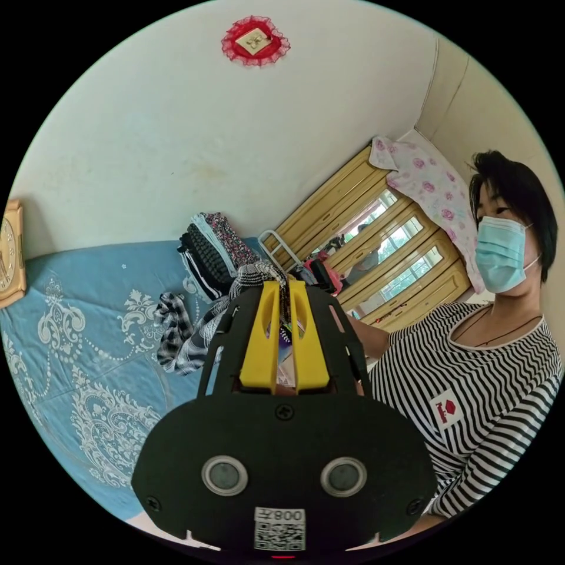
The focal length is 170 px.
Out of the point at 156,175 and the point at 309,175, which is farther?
the point at 309,175

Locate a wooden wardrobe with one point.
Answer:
(376, 253)

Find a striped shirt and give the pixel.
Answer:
[477,400]

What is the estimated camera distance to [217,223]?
1.080 m

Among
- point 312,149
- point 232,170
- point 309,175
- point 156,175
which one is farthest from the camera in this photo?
point 309,175

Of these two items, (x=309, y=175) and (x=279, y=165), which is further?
(x=309, y=175)

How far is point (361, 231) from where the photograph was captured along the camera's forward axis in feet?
6.455

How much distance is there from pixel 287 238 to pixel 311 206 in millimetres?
569

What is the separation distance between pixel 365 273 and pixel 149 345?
2314 millimetres

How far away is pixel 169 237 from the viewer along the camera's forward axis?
1085 mm

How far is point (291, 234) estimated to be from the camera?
2.303 m

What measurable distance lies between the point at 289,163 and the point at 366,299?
190.0 centimetres

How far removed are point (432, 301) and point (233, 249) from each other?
2509mm

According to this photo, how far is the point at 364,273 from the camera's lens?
2.064m

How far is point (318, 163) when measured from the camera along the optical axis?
4.984 ft

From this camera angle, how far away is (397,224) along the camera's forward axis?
173.3 centimetres

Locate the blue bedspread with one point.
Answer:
(76, 353)

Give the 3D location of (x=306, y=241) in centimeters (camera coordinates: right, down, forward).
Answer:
(30.3, -64.9, 222.2)

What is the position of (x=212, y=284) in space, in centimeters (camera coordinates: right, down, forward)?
(-50.1, -2.5, 108.9)

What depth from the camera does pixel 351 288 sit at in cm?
215.7
